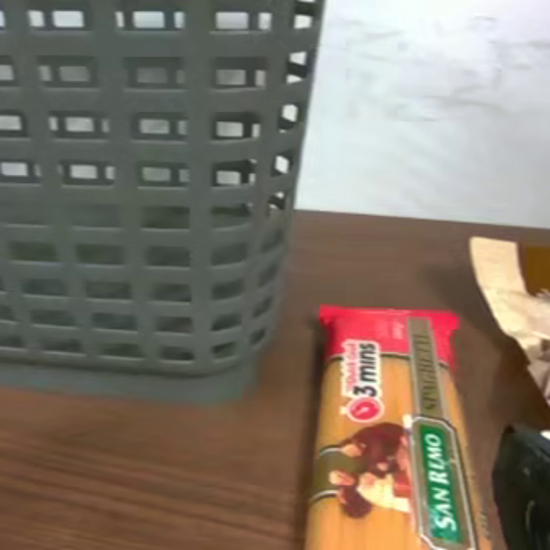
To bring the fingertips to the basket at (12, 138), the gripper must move 104 mm to the left, 20 mm up and 168 mm forward.
